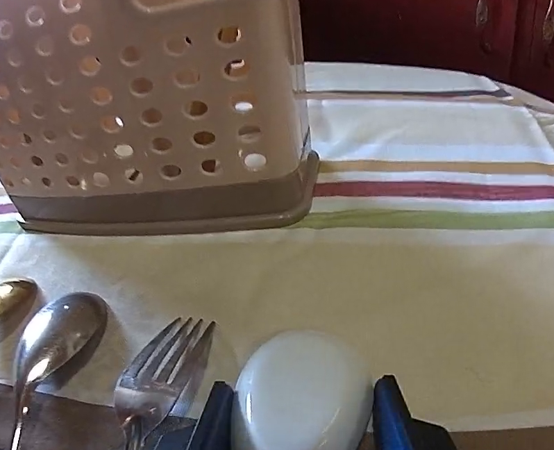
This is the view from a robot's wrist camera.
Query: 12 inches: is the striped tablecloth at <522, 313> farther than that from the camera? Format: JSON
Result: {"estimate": false}
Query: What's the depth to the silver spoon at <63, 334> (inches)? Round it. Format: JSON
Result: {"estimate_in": 6}
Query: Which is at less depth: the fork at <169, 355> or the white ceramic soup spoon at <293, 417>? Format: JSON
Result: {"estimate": "white ceramic soup spoon"}
